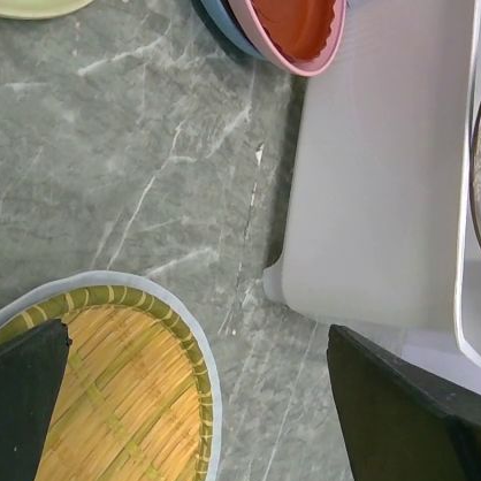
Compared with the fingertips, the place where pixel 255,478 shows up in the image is lower.
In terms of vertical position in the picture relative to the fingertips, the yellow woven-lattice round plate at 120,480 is further down.
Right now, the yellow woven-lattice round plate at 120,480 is 12.8 centimetres from the gripper tips.
